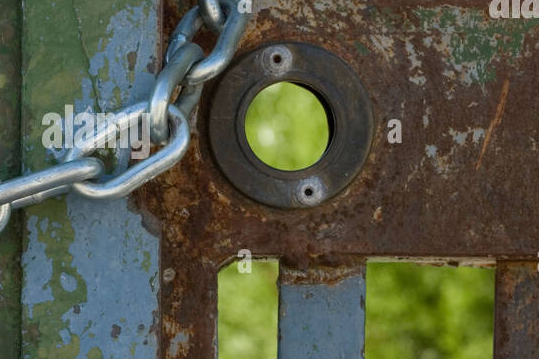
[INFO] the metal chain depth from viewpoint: 66cm
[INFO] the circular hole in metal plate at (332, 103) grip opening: 6cm
